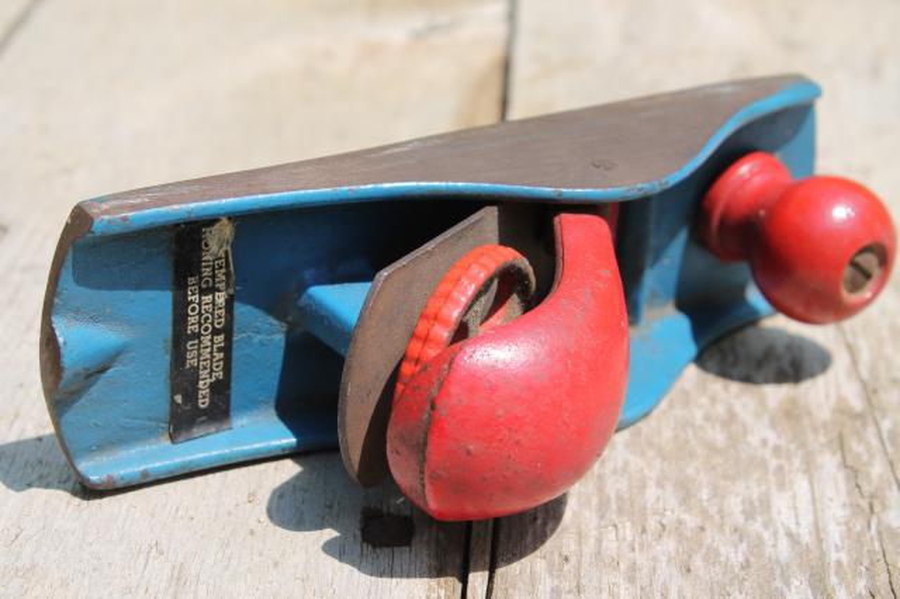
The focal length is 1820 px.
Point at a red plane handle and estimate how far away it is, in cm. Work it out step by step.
Location: (515, 385)
Endpoints: (428, 512), (611, 236)
Size in pixels = √((611 − 428)² + (512 − 236)²) = 331 px
Physical size ≈ 5.6 cm
Depth = focal length × physical size / size in pixels = 1820 × 5.6 / 331 = 30.8 cm
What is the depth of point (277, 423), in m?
0.349
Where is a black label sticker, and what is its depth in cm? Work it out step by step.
Location: (200, 331)
Endpoints: (194, 438), (208, 221)
Size in pixels = √((208 − 194)² + (438 − 221)²) = 217 px
Physical size ≈ 4.0 cm
Depth = focal length × physical size / size in pixels = 1820 × 4.0 / 217 = 33.5 cm
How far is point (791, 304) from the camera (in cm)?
37.4
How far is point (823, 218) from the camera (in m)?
0.364
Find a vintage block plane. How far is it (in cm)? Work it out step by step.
Location: (449, 294)
Endpoints: (48, 378), (885, 210)
Size in pixels = √((885 − 48)² + (378 − 210)²) = 854 px
Physical size ≈ 15.7 cm
Depth = focal length × physical size / size in pixels = 1820 × 15.7 / 854 = 33.5 cm
